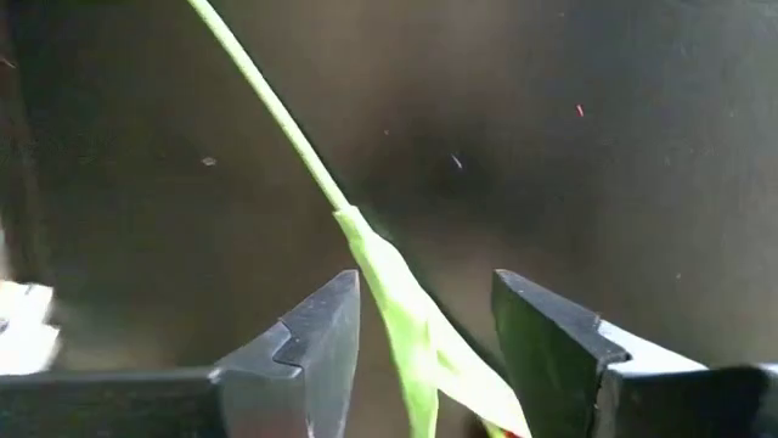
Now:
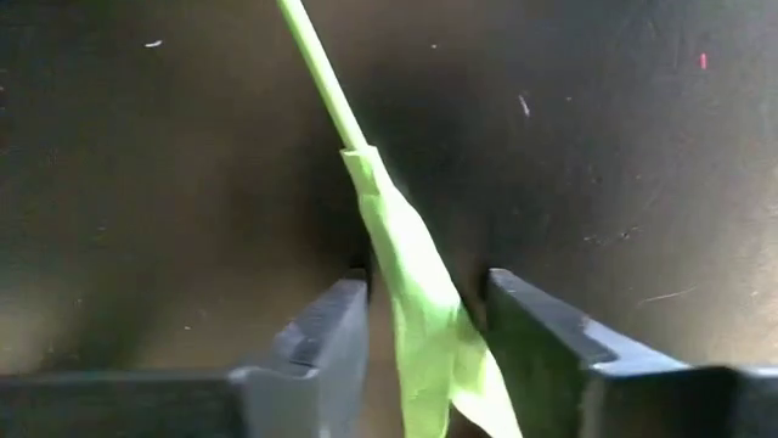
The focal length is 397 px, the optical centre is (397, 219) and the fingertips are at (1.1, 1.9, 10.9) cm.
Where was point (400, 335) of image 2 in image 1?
[392, 339]
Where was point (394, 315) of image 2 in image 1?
[385, 323]
